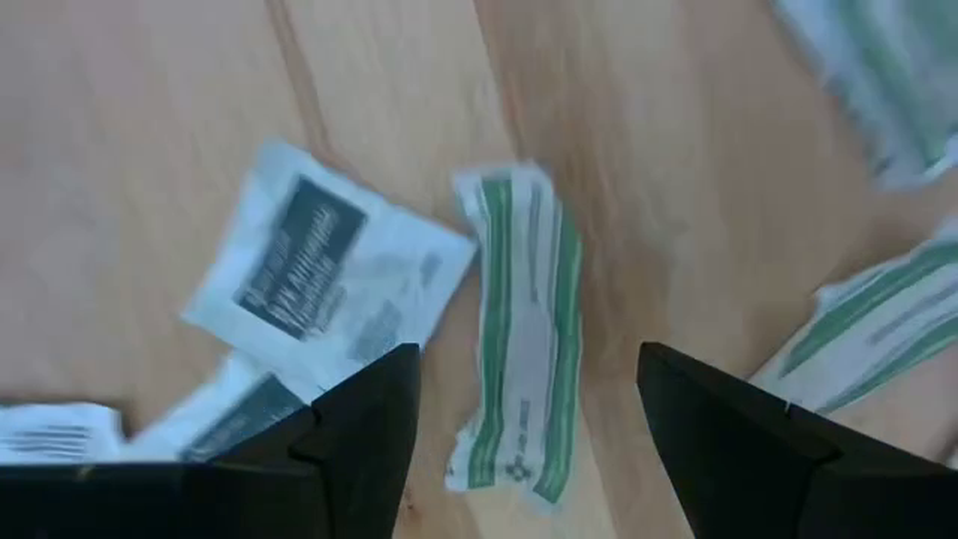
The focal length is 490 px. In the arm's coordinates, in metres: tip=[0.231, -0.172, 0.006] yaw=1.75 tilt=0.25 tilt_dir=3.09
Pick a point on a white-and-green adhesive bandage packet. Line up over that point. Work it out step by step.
White-and-green adhesive bandage packet: at (517, 436)
Spot straight below the gripper: (522, 348)
Offset right in the picture ≈ -0.001 m
Offset up in the picture ≈ -0.022 m
Picture right, in the arm's axes = (cos(yaw), sin(yaw)) = (cos(1.75), sin(1.75)) = (-0.178, 0.984)
Picture up, in the arm's axes = (-sin(yaw), cos(yaw)) = (-0.984, -0.178)
Move = offset right × picture right + offset up × picture up = -0.001 × (-0.178, 0.984) + (-0.022) × (-0.984, -0.178) = (0.022, 0.003) m
Target = tip + move = (0.231, -0.172) + (0.022, 0.003) = (0.253, -0.169) m
Length of the move = √(0.022² + 0.003²) = 0.022 m
Already lined up (within 0.02 m)? 0.022 ≥ 0.02, so no
